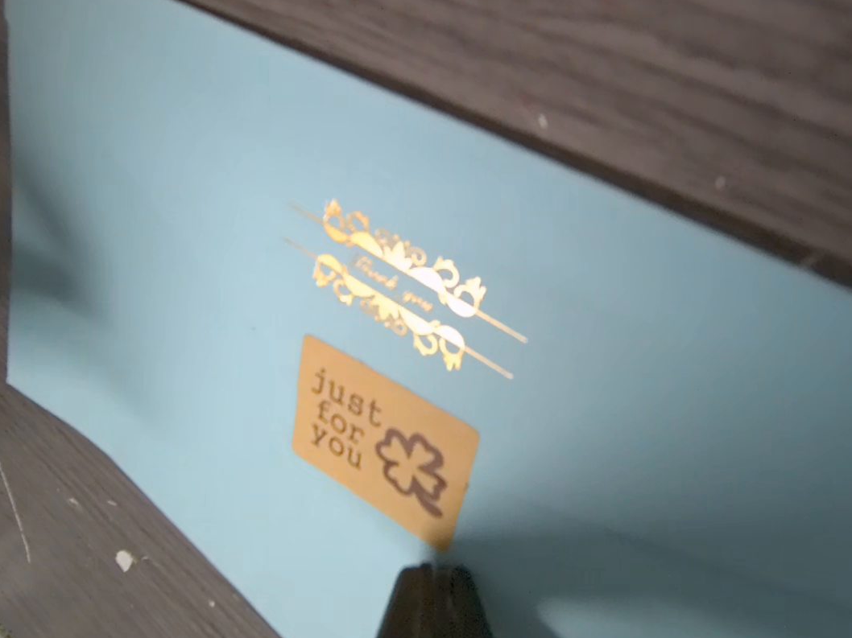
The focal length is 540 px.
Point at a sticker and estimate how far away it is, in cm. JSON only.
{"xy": [375, 437], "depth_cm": 9.0}
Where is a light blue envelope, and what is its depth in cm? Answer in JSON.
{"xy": [816, 537], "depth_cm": 6.1}
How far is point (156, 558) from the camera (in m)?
0.146
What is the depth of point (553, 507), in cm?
7.7
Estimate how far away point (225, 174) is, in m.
0.092
